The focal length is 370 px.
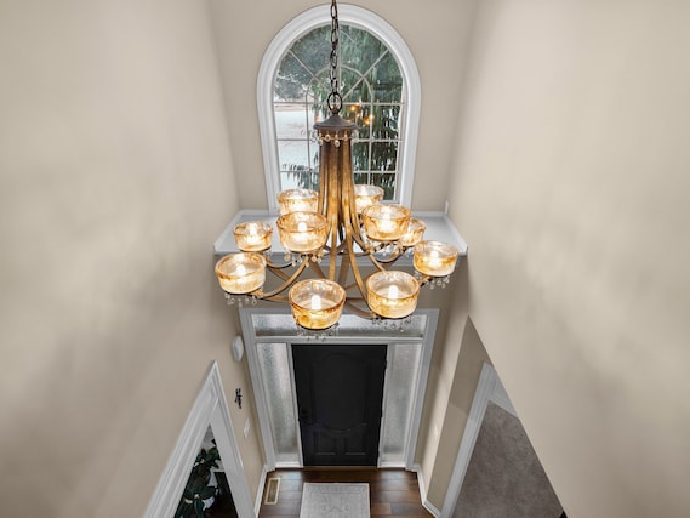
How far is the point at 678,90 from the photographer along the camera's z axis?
1.06m

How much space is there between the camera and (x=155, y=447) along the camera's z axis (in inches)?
79.3

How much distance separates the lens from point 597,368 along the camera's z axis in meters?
1.39

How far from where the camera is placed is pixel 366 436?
4.48m

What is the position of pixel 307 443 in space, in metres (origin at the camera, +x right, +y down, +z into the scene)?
(-0.46, 2.27, 4.55)

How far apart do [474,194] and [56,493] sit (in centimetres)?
276

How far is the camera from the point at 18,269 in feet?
3.91

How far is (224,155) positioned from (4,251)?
206 cm

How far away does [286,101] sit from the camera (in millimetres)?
3161

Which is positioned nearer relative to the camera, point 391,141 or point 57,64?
point 57,64

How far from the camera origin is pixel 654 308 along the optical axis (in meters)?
1.14

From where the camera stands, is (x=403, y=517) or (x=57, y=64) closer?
(x=57, y=64)

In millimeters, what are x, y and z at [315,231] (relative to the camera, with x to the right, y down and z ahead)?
(-116, -111, 1478)

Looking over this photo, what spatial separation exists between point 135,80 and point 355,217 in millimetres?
1265

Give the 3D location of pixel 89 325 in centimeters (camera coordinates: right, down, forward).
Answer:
(-102, 27, 149)

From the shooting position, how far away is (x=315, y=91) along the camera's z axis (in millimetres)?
3139

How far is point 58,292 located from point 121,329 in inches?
16.0

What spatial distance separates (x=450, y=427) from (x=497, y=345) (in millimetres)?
1593

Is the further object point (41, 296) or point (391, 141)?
point (391, 141)

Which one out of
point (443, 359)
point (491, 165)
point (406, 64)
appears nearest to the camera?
point (491, 165)

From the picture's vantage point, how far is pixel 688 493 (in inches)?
41.0

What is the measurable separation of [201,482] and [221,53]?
378cm

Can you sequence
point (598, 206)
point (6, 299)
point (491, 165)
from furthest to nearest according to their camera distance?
point (491, 165) → point (598, 206) → point (6, 299)
